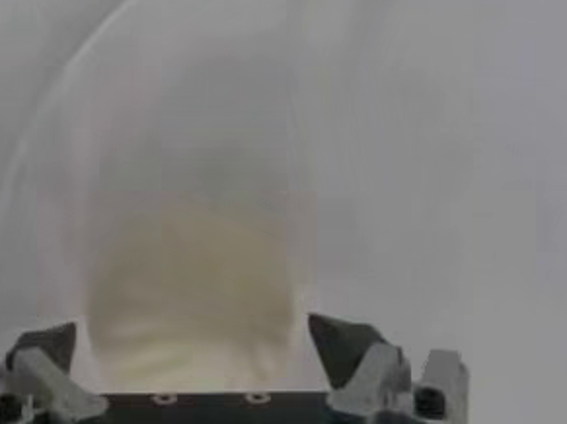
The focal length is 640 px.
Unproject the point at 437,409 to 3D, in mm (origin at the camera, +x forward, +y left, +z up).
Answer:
(166, -36, -48)

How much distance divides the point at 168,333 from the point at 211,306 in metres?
0.021

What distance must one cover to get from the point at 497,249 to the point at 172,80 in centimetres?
16.0

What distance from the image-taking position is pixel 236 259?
255 mm

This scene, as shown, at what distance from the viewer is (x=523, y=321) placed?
0.305 metres

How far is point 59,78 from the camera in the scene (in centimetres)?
21.6

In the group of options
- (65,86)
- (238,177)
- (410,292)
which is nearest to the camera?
(65,86)

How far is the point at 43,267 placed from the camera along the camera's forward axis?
0.745 feet

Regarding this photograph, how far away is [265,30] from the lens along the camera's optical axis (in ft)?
0.795

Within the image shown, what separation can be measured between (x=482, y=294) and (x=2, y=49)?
0.224m

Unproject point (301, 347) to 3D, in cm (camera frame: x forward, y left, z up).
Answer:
(27.8, -0.6, -5.7)

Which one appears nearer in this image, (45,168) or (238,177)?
(45,168)

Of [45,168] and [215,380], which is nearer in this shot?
[45,168]

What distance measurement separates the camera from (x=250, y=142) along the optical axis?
0.253 m

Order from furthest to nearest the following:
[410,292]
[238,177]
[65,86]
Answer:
[410,292] → [238,177] → [65,86]

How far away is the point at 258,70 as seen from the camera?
248 millimetres

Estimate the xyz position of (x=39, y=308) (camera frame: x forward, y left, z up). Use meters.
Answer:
(0.228, 0.090, -0.036)

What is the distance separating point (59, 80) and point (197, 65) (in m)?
0.052

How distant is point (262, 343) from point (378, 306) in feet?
0.168

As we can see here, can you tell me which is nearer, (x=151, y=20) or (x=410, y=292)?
(x=151, y=20)

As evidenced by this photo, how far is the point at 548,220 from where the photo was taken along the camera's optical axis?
0.991 feet

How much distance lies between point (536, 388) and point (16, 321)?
0.227m

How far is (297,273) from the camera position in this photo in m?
0.266
